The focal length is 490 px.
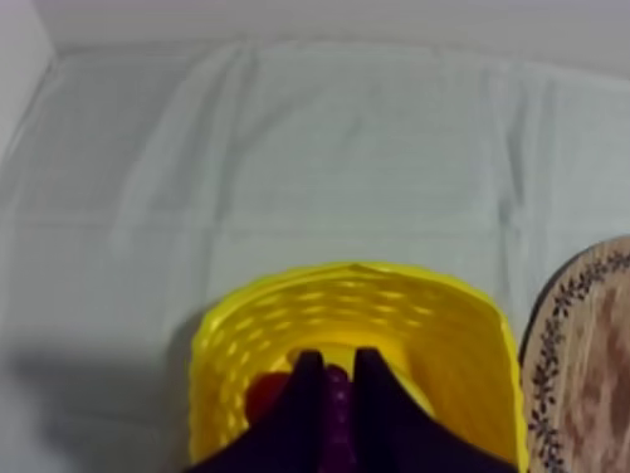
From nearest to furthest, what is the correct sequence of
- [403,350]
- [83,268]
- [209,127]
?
[403,350] < [83,268] < [209,127]

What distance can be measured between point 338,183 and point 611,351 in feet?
0.958

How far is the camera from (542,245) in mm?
408

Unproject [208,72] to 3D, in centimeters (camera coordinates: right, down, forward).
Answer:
(-11.6, -17.7, 49.6)

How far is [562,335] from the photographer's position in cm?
36.9

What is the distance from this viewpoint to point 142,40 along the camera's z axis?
0.522 m

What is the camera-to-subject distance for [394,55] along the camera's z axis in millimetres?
502

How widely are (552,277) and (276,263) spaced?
0.243 meters

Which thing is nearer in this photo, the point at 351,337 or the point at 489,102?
the point at 351,337

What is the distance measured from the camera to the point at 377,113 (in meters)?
0.468

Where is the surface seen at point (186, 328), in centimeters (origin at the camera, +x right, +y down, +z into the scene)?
(-10.5, 7.6, 38.6)

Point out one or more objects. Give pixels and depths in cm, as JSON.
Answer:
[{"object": "yellow basket", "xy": [459, 341], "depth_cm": 30.7}]

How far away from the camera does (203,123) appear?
18.42 inches

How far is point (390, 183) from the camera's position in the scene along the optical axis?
43.7cm

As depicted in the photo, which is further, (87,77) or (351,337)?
(87,77)

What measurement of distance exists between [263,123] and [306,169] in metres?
0.068

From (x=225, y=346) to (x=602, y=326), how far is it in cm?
32.0

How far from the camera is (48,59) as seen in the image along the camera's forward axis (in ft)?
1.705
